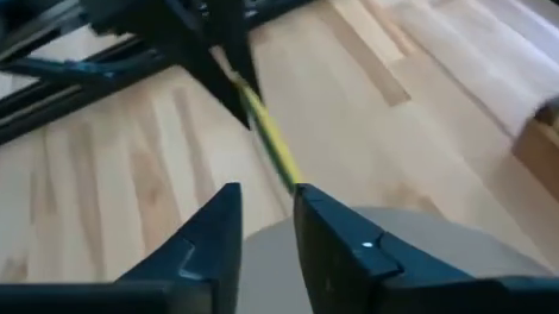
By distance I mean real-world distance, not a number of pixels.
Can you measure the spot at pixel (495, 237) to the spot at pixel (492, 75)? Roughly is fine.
17 centimeters
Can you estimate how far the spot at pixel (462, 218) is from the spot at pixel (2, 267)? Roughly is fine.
46 centimeters
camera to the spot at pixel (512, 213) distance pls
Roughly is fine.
33 centimeters
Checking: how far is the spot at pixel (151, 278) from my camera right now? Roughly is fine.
6 centimeters
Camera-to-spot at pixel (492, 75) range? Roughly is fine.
40 centimeters
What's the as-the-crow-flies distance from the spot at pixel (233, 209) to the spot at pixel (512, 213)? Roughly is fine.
32 centimeters
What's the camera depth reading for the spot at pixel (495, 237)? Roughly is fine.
33 centimeters
